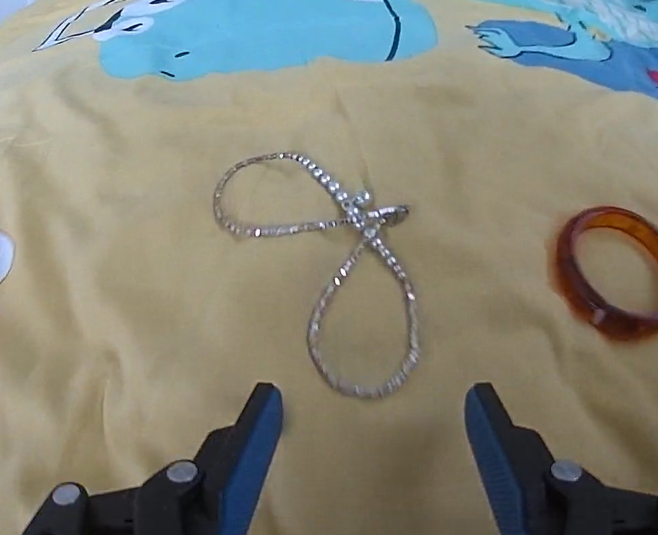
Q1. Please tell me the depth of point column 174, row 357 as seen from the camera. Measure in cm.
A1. 14.7 centimetres, roughly.

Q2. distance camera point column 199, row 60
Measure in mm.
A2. Roughly 282 millimetres.

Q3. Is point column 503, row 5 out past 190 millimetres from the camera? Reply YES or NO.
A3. YES

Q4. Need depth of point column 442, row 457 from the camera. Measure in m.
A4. The camera is 0.125 metres from point column 442, row 457.

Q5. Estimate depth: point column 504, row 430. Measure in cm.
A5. Approximately 8.7 centimetres.

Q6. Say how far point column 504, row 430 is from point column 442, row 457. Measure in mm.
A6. They're about 46 millimetres apart.

